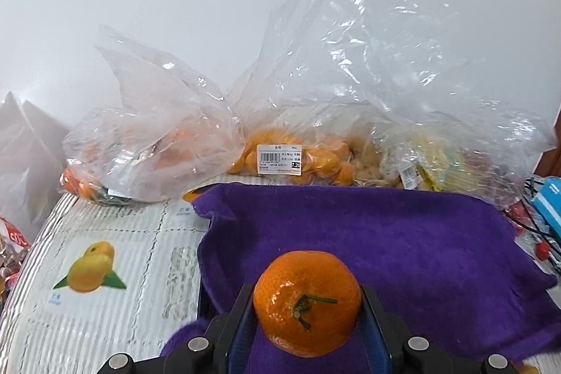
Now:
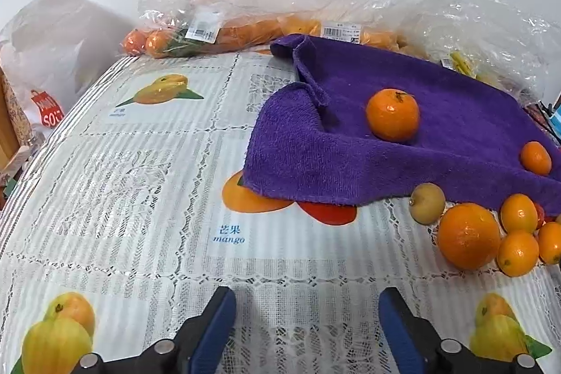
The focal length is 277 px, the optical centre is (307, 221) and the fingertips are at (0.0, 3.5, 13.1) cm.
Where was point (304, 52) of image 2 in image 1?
[213, 238]
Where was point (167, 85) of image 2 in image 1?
[96, 261]
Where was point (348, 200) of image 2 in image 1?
out of view
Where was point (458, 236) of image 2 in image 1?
out of view
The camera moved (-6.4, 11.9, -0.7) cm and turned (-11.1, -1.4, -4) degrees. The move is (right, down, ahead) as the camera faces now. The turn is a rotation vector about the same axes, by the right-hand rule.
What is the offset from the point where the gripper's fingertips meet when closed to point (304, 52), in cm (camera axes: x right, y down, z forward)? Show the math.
Match in image 1: (213, 238)
Lens distortion: too large to triangulate
Depth by eye ≈ 21.3 cm
Right of the camera ≈ -0.3 cm
Down from the camera ≈ -15.0 cm
From the fingertips = (right, down, depth) - fingertips = (-0.3, -15.0, 21.3) - (0.0, 3.5, 13.1) = (-0.3, -18.5, 8.2) cm
Between the fingers? no
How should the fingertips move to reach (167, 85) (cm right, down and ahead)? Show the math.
Match in image 1: (96, 261)
Lens distortion: too large to triangulate
Depth by eye ≈ 22.8 cm
Right of the camera ≈ -14.0 cm
Down from the camera ≈ -13.6 cm
From the fingertips = (right, down, depth) - fingertips = (-14.0, -13.6, 22.8) - (0.0, 3.5, 13.1) = (-14.0, -17.1, 9.7) cm
Between the fingers? no
